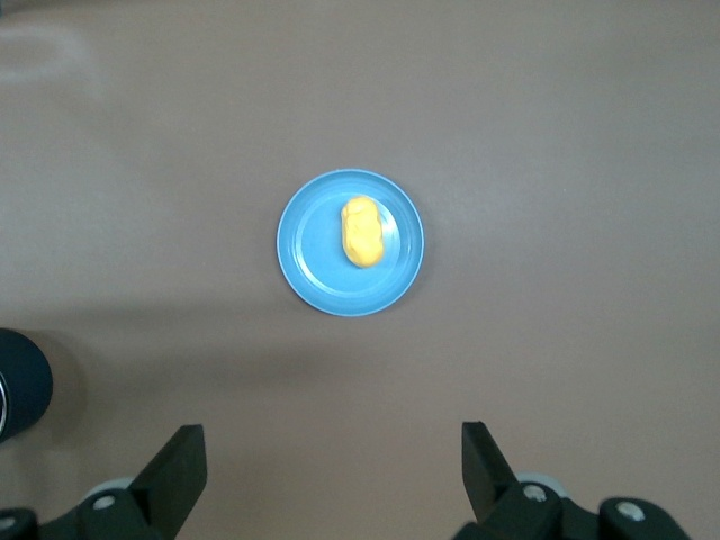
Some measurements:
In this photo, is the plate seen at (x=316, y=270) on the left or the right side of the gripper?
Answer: left
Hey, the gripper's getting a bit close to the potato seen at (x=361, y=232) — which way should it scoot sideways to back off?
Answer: left
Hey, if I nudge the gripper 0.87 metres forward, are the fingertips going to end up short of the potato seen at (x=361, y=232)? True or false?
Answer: false
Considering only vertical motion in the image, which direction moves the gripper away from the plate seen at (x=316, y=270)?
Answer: down
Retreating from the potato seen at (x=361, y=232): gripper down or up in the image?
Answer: down
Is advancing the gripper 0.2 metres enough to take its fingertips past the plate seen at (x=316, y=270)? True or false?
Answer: false
